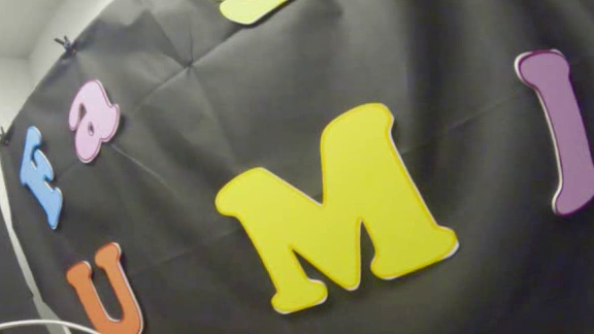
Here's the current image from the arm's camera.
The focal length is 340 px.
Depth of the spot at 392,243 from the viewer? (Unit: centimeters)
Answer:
46.1 cm
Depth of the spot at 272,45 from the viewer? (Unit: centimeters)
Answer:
56.3 cm
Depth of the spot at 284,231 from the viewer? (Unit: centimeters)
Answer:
51.5 cm
